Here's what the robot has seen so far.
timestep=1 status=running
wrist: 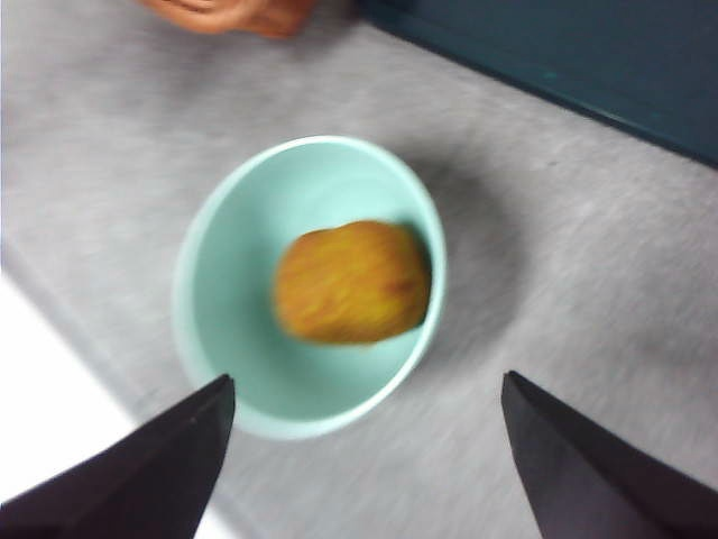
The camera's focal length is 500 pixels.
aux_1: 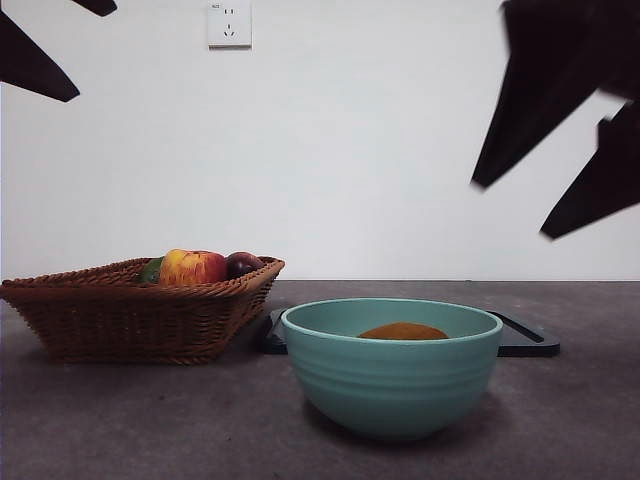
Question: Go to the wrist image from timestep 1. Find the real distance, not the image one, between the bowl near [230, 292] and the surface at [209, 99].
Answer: around 5.7 inches

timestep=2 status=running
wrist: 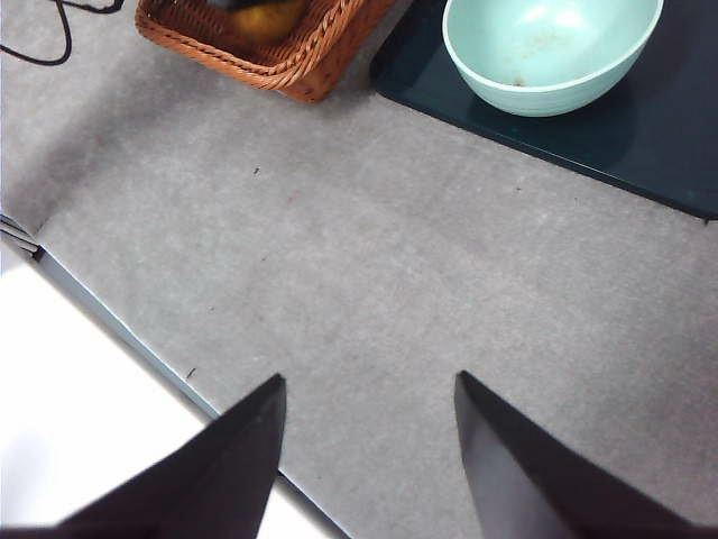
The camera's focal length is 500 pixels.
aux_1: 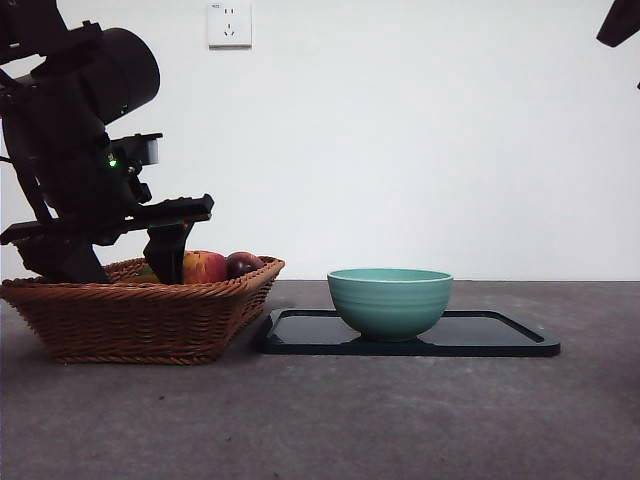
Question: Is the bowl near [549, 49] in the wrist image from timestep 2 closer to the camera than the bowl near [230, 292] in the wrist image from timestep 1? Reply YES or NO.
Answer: NO

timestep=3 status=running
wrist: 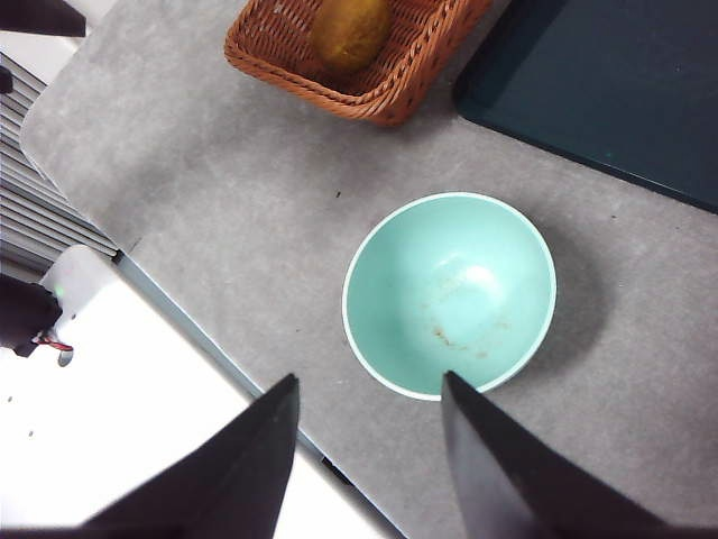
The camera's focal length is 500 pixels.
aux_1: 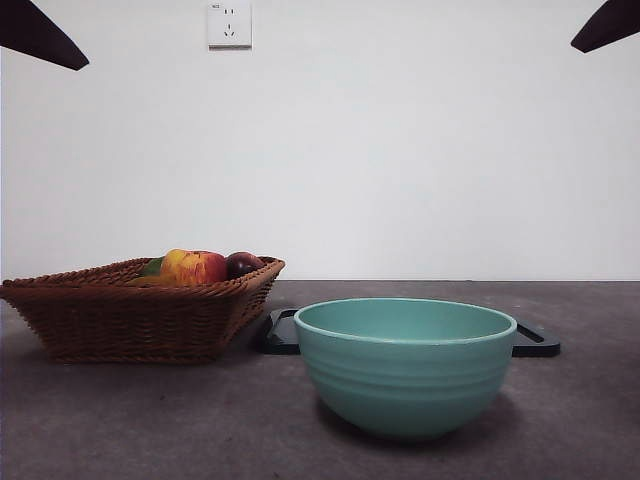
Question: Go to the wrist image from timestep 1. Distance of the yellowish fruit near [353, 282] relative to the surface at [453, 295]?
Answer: around 2.2 inches

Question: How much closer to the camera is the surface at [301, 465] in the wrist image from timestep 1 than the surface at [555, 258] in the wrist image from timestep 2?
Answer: 1.9 inches

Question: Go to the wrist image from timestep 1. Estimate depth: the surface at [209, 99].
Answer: around 12.5 inches

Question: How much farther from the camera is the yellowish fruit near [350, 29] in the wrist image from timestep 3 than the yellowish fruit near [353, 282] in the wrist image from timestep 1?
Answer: 7.1 inches

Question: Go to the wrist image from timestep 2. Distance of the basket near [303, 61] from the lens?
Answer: around 13.2 inches

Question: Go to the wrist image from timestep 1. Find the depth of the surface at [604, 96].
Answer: around 8.7 inches

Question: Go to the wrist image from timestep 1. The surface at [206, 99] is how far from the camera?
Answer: around 12.5 inches

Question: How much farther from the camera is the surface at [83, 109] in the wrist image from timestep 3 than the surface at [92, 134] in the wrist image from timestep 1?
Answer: 9.6 inches

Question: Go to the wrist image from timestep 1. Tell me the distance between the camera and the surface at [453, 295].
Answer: around 9.3 inches

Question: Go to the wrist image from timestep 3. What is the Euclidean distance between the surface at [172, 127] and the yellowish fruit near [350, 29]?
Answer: around 9.0 inches

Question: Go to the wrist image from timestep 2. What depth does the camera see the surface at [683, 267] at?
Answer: around 10.9 inches

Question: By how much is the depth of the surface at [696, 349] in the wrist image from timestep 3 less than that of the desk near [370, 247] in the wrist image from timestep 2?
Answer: 2.8 inches

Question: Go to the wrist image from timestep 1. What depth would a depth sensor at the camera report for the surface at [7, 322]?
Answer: around 13.8 inches

